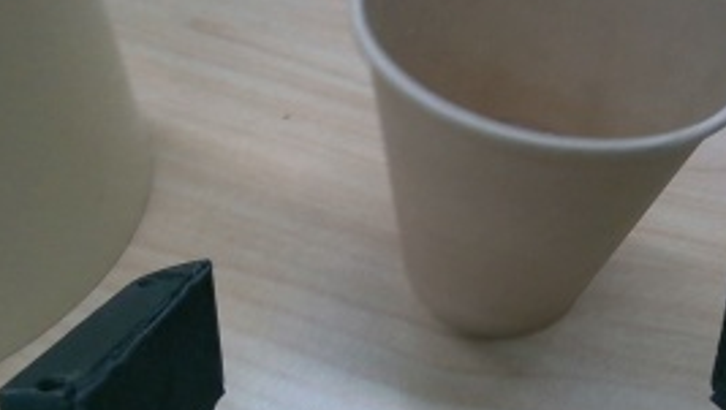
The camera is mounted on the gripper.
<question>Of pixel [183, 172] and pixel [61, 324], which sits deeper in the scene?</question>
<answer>Pixel [183, 172].</answer>
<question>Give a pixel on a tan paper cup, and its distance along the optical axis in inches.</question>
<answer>[547, 115], 6.4 inches</answer>
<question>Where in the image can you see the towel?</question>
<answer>I can't tell, because I don't see any towel.</answer>
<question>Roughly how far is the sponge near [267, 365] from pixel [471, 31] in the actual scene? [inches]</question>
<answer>I can't find the sponge in this picture.</answer>
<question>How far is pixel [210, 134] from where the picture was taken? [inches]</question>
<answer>Roughly 8.2 inches.</answer>
